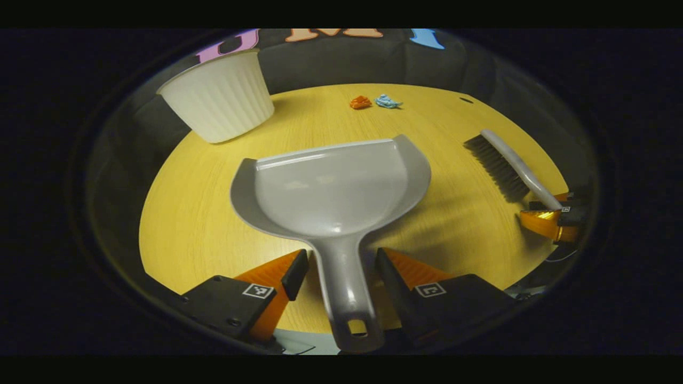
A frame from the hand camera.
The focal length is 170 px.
The camera is separated from the spot at column 253, row 304 by six centimetres.
